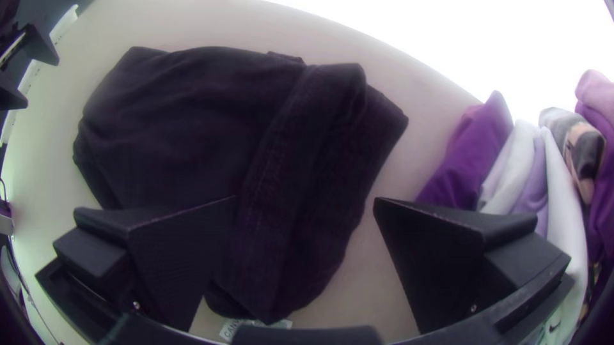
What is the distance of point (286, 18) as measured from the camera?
0.805 ft

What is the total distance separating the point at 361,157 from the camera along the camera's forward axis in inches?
4.86

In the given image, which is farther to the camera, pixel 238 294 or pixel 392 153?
pixel 392 153

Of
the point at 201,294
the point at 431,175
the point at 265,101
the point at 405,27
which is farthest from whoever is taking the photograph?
the point at 405,27

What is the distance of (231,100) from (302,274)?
114 mm

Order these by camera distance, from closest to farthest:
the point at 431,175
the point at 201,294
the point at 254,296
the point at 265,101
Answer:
the point at 201,294 → the point at 254,296 → the point at 265,101 → the point at 431,175

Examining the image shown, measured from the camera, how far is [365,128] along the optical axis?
119 millimetres

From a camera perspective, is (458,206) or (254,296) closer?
(254,296)

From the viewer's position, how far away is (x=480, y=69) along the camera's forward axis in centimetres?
25.6

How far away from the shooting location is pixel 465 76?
0.24 m

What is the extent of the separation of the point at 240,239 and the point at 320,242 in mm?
46

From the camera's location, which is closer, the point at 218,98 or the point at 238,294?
the point at 238,294

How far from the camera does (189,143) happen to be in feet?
0.39

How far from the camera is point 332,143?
116 mm

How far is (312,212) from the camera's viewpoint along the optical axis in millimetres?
119

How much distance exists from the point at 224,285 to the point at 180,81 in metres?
0.14

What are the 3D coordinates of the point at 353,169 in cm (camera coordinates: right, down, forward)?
(2.6, 1.3, 12.4)

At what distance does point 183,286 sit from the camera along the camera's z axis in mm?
55

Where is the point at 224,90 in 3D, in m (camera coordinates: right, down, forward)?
(-0.053, -0.036, 0.129)

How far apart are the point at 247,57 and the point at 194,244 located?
12.1cm

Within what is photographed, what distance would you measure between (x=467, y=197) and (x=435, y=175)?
0.03 metres

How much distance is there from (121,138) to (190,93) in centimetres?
6.6

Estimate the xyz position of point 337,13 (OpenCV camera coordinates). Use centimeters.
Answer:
(4.0, -18.2, 25.7)
